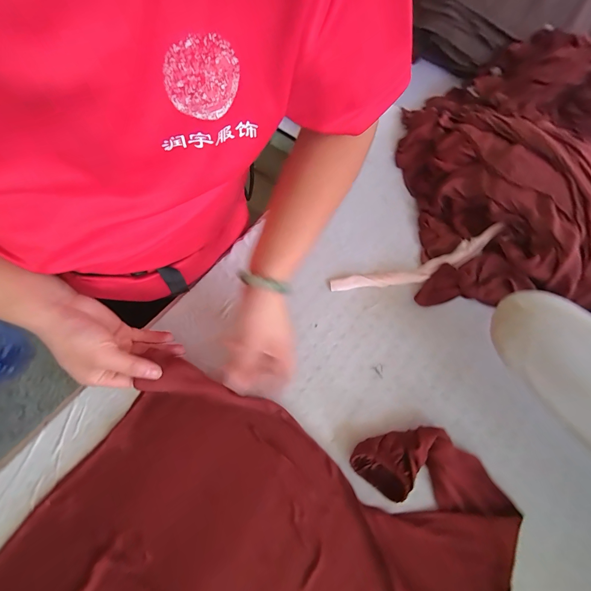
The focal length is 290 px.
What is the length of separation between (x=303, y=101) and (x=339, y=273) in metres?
0.29

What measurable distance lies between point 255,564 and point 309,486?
0.329 ft

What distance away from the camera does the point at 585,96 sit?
0.72 m

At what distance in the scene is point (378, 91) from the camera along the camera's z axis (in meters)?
0.28

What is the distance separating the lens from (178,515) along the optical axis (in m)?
0.36

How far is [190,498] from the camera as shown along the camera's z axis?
1.206ft

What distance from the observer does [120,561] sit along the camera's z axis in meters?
0.34

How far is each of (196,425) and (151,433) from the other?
5.9 cm

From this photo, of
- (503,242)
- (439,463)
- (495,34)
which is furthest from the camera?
(495,34)

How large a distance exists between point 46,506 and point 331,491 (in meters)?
0.35

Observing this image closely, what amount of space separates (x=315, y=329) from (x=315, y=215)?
18.5 centimetres

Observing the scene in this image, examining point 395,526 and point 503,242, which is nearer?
point 395,526

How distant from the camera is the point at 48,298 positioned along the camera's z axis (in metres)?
0.30

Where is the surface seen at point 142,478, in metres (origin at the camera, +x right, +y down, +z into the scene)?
(-0.195, 0.234, 0.372)

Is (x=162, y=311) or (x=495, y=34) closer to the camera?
(x=162, y=311)

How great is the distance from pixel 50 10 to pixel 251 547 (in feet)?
1.59

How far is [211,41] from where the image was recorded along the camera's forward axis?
17.2cm

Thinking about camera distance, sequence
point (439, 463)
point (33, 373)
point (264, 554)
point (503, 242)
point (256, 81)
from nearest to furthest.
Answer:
1. point (256, 81)
2. point (264, 554)
3. point (439, 463)
4. point (503, 242)
5. point (33, 373)

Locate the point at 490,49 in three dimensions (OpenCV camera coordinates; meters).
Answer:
(0.587, -0.741, 0.877)

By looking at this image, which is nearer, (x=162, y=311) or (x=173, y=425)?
(x=173, y=425)

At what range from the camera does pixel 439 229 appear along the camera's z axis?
529mm

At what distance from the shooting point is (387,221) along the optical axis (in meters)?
0.56

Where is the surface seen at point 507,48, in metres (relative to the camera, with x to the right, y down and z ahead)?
(0.617, -0.720, 0.849)
